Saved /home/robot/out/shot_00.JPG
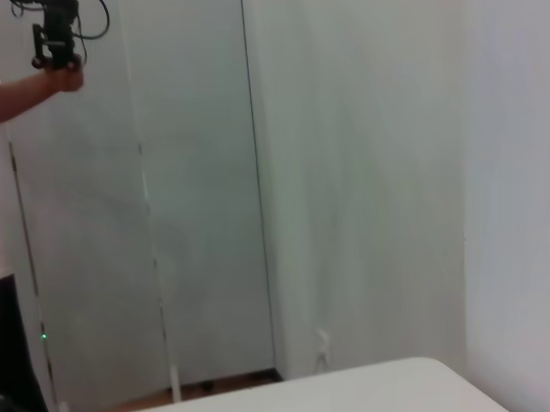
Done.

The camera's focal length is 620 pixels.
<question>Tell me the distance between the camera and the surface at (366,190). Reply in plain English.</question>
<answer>The distance between the camera and the surface at (366,190) comes out to 3.3 ft.</answer>
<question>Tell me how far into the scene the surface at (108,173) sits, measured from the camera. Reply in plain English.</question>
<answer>The surface at (108,173) has a depth from the camera of 6.1 ft.</answer>
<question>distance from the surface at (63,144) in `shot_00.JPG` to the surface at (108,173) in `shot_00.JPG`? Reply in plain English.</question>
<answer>Measured in 3D, the distance from the surface at (63,144) in `shot_00.JPG` to the surface at (108,173) in `shot_00.JPG` is 0.5 ft.</answer>
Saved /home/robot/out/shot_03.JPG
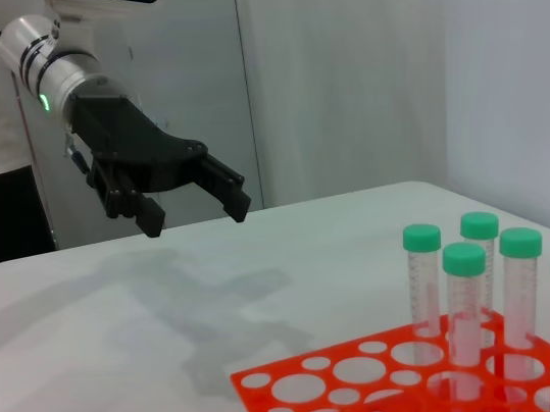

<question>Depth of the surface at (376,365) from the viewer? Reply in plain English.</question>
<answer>Looking through the camera, the surface at (376,365) is about 1.2 ft away.</answer>
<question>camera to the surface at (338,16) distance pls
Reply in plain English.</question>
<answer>In camera coordinates, the surface at (338,16) has a depth of 3.9 ft.</answer>
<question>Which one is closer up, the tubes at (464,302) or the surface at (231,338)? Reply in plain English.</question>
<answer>For the tubes at (464,302) versus the surface at (231,338), closer to the camera is the tubes at (464,302).</answer>
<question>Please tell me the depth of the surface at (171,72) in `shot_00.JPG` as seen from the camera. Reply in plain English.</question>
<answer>The surface at (171,72) in `shot_00.JPG` sits 5.9 ft from the camera.</answer>
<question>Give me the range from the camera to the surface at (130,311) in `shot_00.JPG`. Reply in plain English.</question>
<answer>The picture puts the surface at (130,311) in `shot_00.JPG` at a depth of 6.4 ft.</answer>
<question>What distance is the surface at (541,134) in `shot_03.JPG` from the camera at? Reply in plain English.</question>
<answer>From the look of it, the surface at (541,134) in `shot_03.JPG` is 2.3 ft from the camera.</answer>
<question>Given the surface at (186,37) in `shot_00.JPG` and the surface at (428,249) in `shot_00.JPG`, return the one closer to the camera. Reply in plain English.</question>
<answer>Looking at the surface at (186,37) in `shot_00.JPG` and the surface at (428,249) in `shot_00.JPG`, what sits nearer the lens is the surface at (428,249) in `shot_00.JPG`.</answer>
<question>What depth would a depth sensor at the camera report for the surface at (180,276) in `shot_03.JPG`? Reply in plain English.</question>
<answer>The estimated depth of the surface at (180,276) in `shot_03.JPG` from the camera is 2.2 ft.</answer>
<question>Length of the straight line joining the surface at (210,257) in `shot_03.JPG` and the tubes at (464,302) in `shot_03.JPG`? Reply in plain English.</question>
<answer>Taking depth into account, the surface at (210,257) in `shot_03.JPG` and the tubes at (464,302) in `shot_03.JPG` are 1.3 ft apart.</answer>
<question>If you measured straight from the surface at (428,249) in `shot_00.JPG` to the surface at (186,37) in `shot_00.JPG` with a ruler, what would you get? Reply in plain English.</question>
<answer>As the crow flies, the surface at (428,249) in `shot_00.JPG` to the surface at (186,37) in `shot_00.JPG` is 3.8 ft.</answer>
